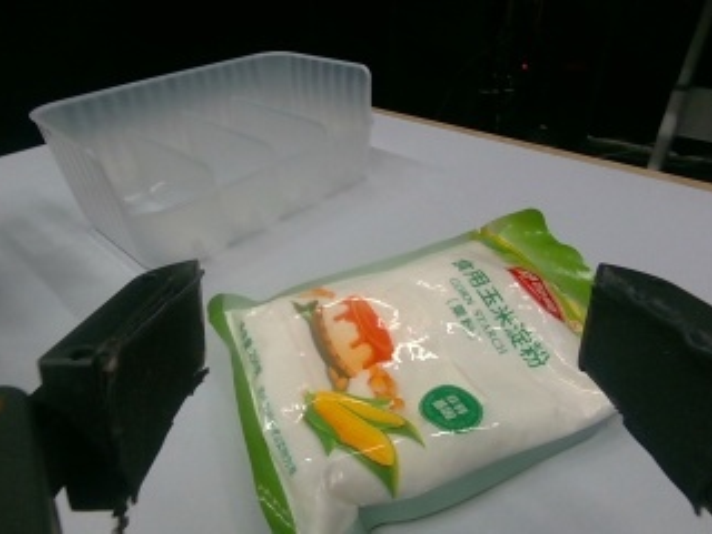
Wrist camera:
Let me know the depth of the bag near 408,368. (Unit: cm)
around 21.7 centimetres
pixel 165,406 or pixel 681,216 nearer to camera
pixel 165,406
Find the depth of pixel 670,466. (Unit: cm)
around 7.5 centimetres
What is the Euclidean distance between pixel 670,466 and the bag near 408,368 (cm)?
around 14.5 centimetres
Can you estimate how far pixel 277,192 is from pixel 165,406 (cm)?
around 29.4 centimetres
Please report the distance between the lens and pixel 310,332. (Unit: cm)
around 23.0 centimetres
